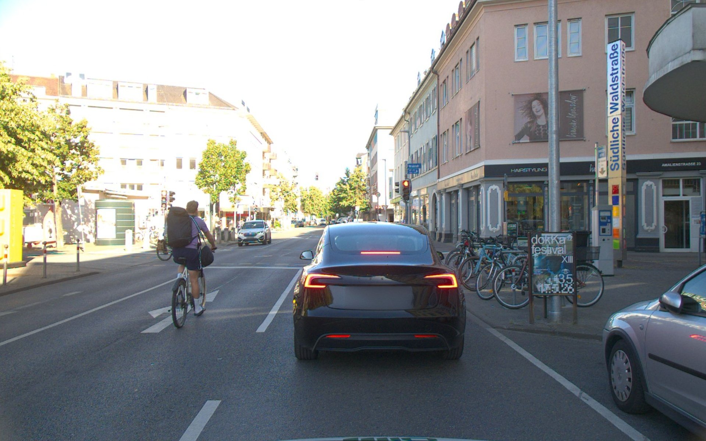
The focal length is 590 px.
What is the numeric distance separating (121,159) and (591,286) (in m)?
75.7

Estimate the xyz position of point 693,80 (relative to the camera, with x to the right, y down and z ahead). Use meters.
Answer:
(5.75, -2.23, 10.20)

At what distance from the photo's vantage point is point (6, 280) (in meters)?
15.8

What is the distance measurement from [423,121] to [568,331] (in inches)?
1560

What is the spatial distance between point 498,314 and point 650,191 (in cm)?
1888

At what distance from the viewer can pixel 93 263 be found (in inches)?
882

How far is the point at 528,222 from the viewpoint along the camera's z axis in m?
32.5

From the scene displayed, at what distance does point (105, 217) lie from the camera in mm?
36038

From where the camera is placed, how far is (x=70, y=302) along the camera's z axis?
11.8 m

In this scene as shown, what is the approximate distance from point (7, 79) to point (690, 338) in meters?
23.9

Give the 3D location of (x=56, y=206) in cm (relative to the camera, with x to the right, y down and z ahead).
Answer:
(-1986, -64, 3906)

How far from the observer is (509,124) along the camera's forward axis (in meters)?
27.1

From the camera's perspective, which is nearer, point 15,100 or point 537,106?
point 15,100

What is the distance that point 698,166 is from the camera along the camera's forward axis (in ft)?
80.5

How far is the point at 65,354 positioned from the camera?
22.3ft

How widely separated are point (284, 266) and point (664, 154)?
668 inches

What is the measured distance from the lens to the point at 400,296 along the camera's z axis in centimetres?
574

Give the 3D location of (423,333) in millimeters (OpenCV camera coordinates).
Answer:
(613, 1056, 5614)

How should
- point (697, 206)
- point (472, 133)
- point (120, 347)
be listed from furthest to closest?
point (472, 133) → point (697, 206) → point (120, 347)

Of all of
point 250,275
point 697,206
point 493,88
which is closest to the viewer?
point 250,275

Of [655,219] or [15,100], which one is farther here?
[655,219]

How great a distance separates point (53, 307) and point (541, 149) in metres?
21.4

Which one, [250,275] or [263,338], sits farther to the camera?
[250,275]
